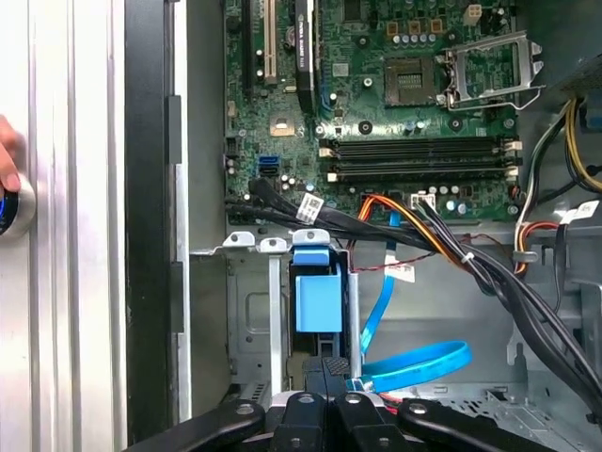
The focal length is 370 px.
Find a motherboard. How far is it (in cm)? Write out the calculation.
Location: (343, 113)
Edge pixels: (227, 110), (514, 110)
Apparent size = 514 - 227 = 287 px
True size: about 24.1 cm
Distance from the camera = focal length * true size / apparent size = 370 * 24.1 / 287 = 31.1 cm
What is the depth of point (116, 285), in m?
0.346
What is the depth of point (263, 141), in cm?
32.0
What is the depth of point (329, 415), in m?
0.122
